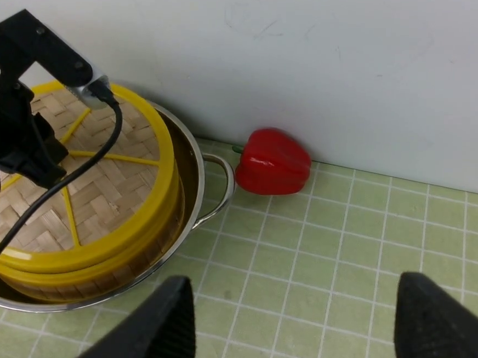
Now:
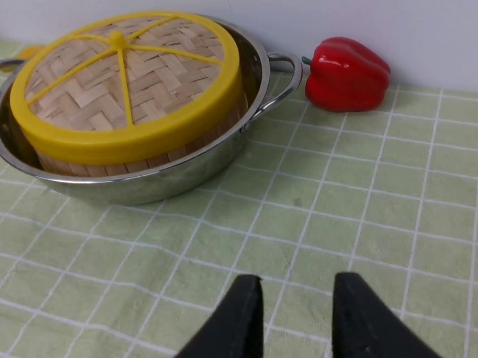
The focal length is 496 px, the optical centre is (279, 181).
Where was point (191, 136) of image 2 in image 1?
[133, 254]
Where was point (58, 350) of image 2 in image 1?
out of view
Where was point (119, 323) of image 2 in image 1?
out of view
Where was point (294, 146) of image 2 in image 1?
[225, 231]
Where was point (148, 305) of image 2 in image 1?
out of view
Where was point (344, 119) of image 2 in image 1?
[269, 202]
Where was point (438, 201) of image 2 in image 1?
[344, 294]
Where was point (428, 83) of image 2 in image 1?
[343, 164]
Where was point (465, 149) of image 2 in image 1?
[369, 239]
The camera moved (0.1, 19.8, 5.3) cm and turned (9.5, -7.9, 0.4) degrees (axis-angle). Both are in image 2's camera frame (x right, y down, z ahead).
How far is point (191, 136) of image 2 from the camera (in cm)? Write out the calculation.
In image 1: (133, 254)
Lens distortion: small
Without the rotation = (133, 254) rotated by (-9.5, 7.9, -0.4) degrees = (202, 338)
Parallax in y = 338 - 136 = 202 px
Pixels from centre = 338 - 181 = 157 px
Depth = (focal length * move down - pixels from centre * move ahead) / parallax = (496 * 19.8 - 157 * 5.3) / 202 = (9820.8 - 832.1) / 202 = 8988.7 / 202 = 44.5 cm
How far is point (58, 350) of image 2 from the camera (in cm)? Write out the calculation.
In image 1: out of view, so can't triangulate
Estimated depth ≈ 39.3 cm
